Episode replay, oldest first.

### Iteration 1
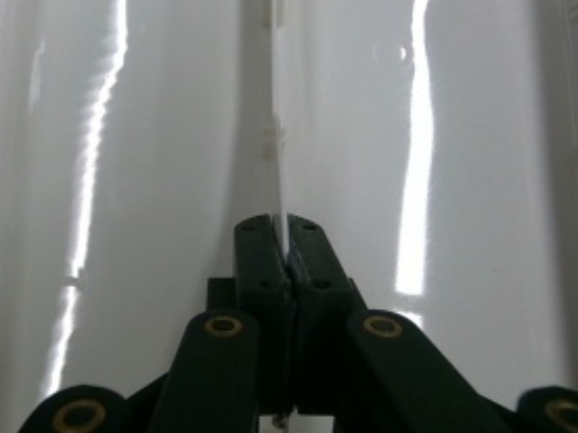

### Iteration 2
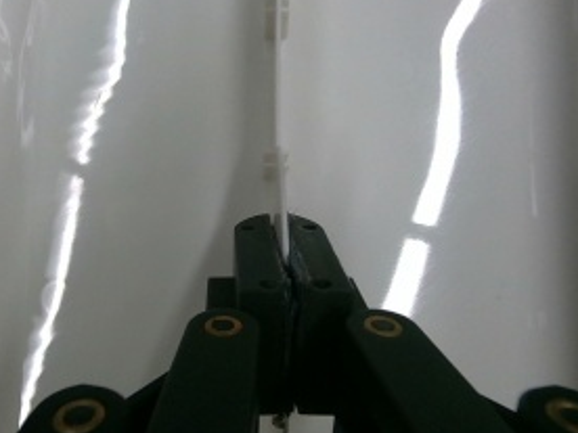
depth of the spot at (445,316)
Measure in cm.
17.3
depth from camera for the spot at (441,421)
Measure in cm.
5.7
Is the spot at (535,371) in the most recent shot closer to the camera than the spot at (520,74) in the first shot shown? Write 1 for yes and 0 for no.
1
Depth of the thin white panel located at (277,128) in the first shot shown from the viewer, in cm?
19.3
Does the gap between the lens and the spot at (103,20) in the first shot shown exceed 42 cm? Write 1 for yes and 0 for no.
0
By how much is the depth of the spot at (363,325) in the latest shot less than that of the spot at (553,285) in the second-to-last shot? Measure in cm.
12.0
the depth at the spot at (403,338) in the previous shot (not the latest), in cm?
7.9
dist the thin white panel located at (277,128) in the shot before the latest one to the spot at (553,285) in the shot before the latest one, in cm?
13.0
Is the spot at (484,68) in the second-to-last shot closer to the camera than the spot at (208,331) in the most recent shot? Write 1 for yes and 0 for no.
0
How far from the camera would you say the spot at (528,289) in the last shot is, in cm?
17.9
